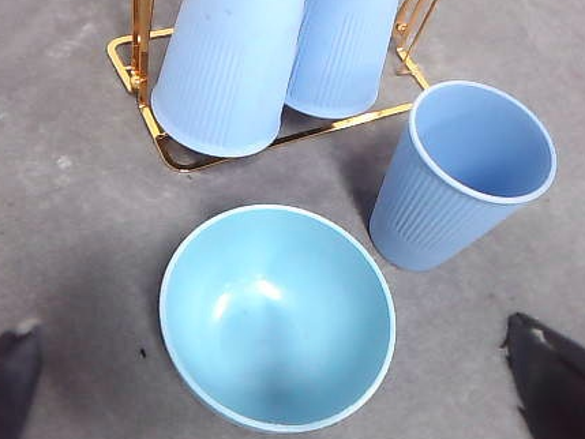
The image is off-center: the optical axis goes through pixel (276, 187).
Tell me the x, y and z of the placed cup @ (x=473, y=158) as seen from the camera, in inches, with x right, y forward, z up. (4.9, 15.3, 0.7)
